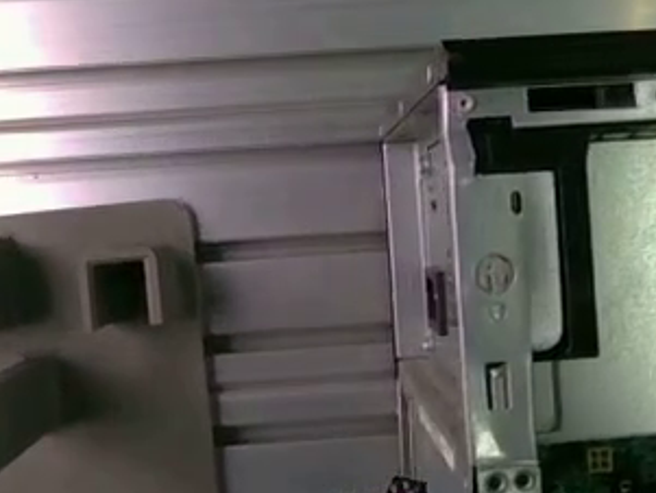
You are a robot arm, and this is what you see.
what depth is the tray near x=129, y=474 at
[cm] 36.9cm
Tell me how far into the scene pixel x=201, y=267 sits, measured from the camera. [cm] 37.3cm
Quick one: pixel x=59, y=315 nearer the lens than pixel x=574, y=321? nope
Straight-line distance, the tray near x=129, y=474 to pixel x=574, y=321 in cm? 22.8cm
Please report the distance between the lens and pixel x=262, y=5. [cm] 37.1cm
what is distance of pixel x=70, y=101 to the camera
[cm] 37.0cm
